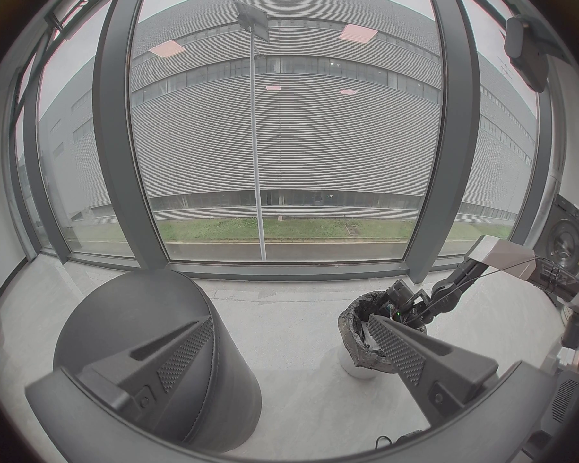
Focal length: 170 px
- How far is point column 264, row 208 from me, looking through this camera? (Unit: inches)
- 28.7 in
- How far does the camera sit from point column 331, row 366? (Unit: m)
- 0.462 m
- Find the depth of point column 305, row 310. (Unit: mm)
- 674 mm
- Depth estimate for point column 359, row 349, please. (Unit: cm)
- 32.4 cm
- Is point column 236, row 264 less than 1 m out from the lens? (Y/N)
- Y
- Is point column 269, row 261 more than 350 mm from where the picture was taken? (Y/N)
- Y
